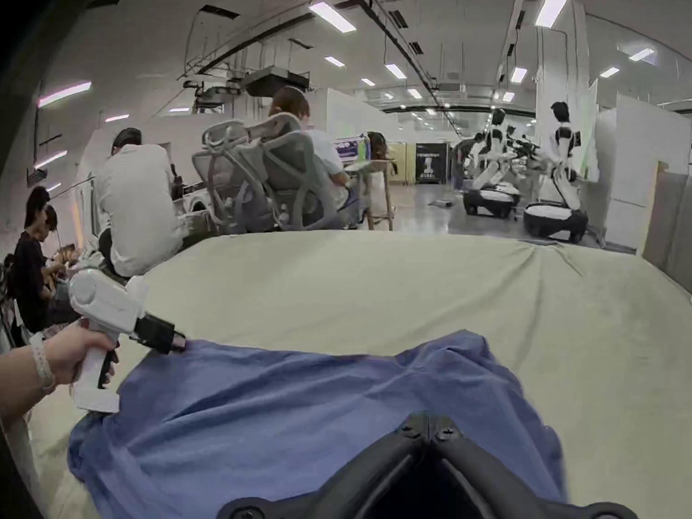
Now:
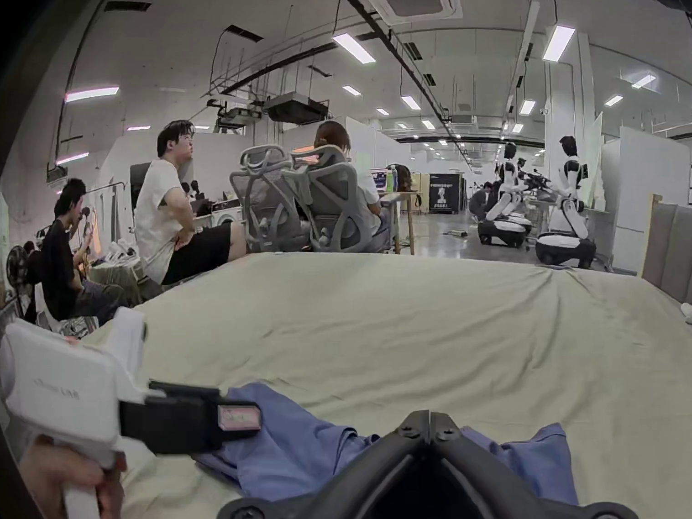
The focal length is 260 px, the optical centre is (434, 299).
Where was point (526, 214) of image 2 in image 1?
[514, 183]
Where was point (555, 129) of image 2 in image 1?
[546, 97]
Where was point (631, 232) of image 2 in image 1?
[627, 205]
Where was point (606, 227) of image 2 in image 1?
[599, 198]
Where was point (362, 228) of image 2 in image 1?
[325, 202]
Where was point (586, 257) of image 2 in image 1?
[578, 230]
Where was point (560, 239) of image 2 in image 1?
[550, 210]
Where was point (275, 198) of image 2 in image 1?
[239, 176]
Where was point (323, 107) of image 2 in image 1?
[304, 79]
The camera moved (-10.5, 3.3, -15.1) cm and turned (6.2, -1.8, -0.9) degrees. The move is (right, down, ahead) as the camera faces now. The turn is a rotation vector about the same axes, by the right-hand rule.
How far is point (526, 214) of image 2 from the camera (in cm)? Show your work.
Same point in image 1: (514, 183)
Lens distortion: too large to triangulate
Estimated depth ≈ 409.3 cm
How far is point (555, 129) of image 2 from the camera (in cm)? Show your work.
Same point in image 1: (546, 97)
Lens distortion: too large to triangulate
Estimated depth ≈ 449.9 cm
